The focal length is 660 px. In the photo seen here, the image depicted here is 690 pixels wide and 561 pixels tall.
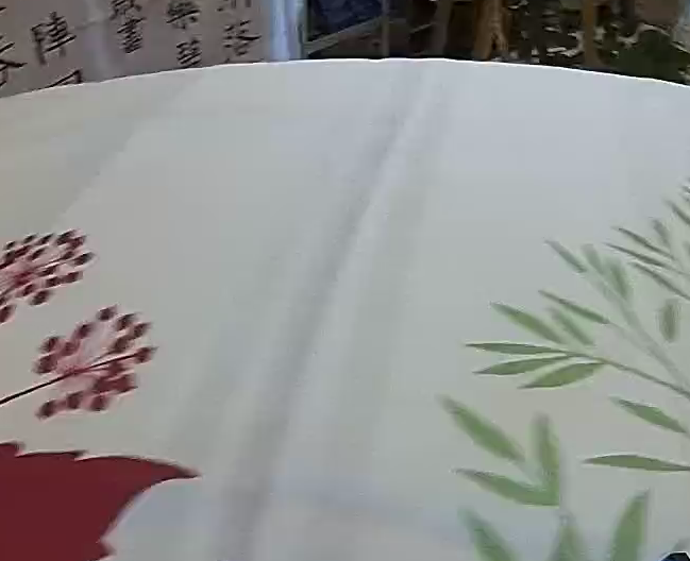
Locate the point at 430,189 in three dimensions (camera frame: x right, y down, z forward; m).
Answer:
(0.031, -0.034, 0.241)

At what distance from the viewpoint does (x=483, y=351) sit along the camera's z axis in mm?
175

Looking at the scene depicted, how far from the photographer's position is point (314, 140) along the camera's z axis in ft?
0.917

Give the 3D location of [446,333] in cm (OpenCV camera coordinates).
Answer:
(2.8, 1.5, 18.2)

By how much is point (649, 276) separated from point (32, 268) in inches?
8.60

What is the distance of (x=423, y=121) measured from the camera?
0.288 m

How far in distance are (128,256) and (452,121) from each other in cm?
15.2

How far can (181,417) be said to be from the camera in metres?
0.165

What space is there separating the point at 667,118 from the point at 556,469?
0.729 feet

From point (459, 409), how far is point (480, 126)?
162 mm

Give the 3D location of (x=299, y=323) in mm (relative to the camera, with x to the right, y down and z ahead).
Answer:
(-13, 12, 189)

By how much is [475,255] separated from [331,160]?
84mm

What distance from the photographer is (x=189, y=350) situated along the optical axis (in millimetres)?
185

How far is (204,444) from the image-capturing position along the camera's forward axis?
158mm

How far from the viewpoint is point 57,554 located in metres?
0.135

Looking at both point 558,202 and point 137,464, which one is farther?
point 558,202

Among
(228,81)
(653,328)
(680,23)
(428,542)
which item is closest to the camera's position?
(428,542)

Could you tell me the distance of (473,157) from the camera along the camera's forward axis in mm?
259

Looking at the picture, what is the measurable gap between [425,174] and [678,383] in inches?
5.03

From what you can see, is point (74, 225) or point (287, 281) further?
point (74, 225)

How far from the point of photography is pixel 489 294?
0.634ft

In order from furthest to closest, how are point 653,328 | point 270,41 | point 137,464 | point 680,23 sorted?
point 680,23 → point 270,41 → point 653,328 → point 137,464
